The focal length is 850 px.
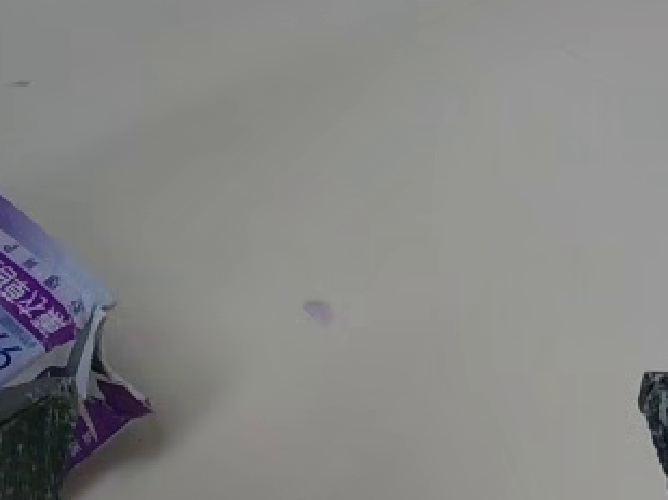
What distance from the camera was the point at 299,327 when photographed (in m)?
0.183

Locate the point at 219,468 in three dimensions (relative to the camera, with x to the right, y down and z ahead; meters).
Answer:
(-0.022, 0.042, 0.158)

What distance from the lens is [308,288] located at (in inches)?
7.49

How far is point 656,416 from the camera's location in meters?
0.103

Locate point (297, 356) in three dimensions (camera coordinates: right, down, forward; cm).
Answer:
(-0.8, 2.3, 17.8)

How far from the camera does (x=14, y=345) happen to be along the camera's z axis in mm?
145

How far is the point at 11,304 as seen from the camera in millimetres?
151

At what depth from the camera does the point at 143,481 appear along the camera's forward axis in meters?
0.157

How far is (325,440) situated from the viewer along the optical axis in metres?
0.163

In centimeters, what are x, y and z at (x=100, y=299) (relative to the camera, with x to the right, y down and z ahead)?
(-4.3, 0.9, 15.3)

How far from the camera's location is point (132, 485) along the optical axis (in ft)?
0.512

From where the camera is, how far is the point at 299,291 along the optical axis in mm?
190
